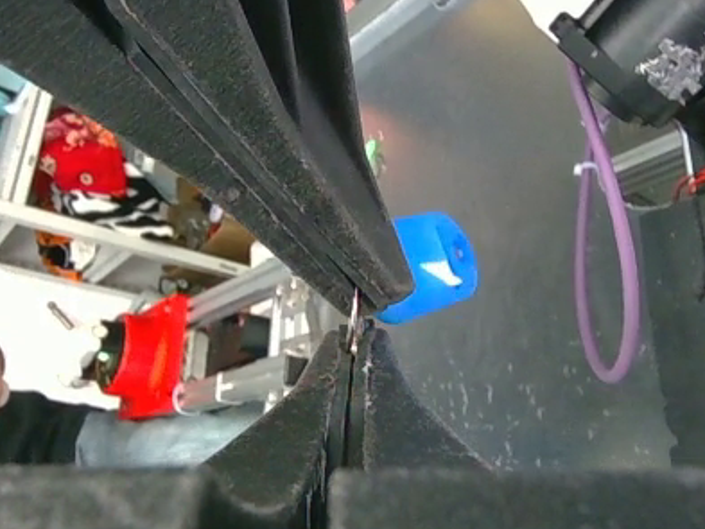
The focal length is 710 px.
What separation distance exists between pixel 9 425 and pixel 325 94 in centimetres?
103.1

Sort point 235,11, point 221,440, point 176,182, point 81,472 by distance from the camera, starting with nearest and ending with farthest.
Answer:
point 81,472
point 235,11
point 221,440
point 176,182

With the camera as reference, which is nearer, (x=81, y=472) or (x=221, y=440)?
(x=81, y=472)

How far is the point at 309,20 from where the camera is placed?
131 mm

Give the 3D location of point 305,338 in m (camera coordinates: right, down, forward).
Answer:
(-0.048, 0.076, 0.738)

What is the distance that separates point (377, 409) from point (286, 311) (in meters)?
0.693

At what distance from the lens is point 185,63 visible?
0.096m

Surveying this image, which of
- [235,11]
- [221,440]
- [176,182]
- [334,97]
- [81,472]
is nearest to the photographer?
[81,472]

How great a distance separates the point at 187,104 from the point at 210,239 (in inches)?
80.90

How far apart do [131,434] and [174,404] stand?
107 millimetres

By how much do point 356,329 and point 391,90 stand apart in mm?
628

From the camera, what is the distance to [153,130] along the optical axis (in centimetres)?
10.2

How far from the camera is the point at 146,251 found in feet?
6.493

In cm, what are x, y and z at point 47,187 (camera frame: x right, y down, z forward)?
(-82.4, -20.9, 193.9)

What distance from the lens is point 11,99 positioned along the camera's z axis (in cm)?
205.0

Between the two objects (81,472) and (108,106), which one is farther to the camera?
(108,106)

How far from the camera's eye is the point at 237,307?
2.828ft

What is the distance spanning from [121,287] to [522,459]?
1.970m

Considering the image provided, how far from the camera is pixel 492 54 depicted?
2.005 ft

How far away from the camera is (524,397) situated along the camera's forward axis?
493 mm

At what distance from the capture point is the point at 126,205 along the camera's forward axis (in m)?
1.932

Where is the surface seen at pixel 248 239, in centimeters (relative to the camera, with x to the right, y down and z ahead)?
(-30.9, -7.6, 212.4)

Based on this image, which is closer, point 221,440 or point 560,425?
point 560,425
